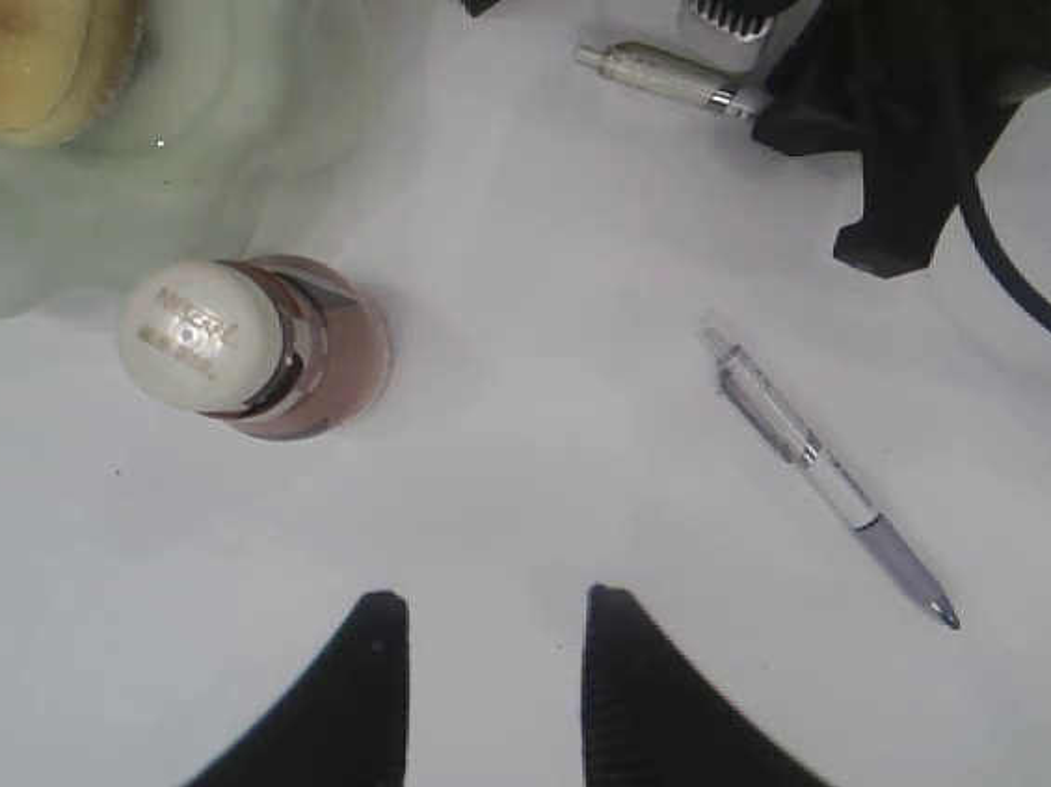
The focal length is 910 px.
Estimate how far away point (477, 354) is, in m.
0.354
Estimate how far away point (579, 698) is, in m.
0.360
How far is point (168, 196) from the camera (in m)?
0.345
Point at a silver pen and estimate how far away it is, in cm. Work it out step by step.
Location: (750, 391)
Opposite edges: (701, 335), (952, 627)
Apparent size = √((952 - 701)² + (627 - 335)²) = 385 px
Real size ≈ 14.9 cm
Distance = focal length × real size / apparent size = 910 × 14.9 / 385 = 35.2 cm
